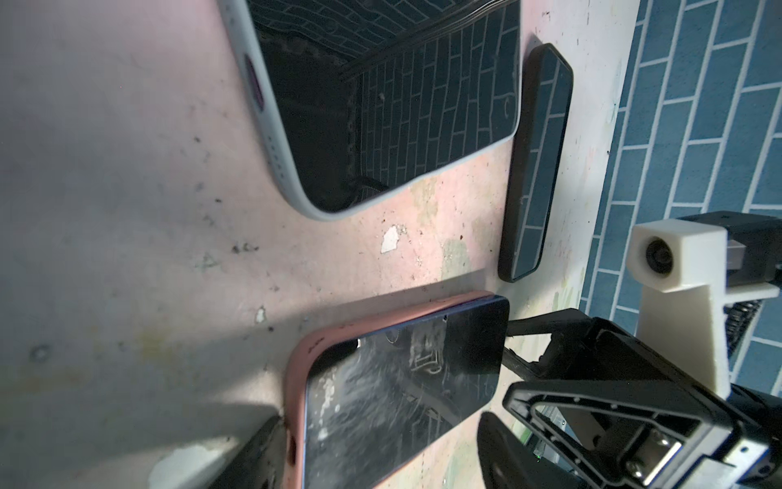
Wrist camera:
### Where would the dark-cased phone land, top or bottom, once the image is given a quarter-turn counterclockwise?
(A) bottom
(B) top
(B) top

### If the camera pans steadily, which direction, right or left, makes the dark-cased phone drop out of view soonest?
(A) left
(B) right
(A) left

